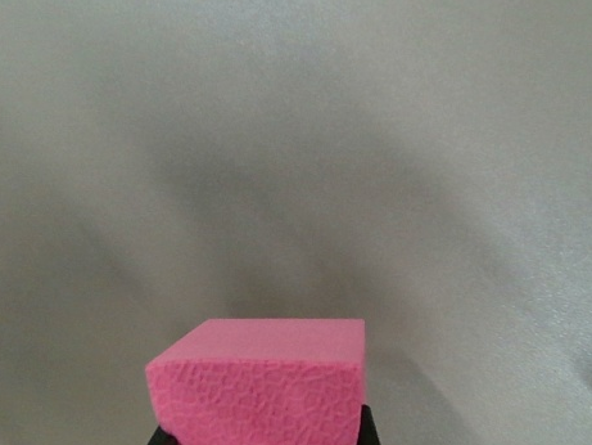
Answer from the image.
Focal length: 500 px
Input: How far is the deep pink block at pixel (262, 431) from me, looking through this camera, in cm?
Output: 12.9
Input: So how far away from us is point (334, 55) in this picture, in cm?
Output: 22.4
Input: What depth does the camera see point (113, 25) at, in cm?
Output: 25.4
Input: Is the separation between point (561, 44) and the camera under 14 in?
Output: yes
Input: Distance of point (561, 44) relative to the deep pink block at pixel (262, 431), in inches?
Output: 7.3
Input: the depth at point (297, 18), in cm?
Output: 22.9
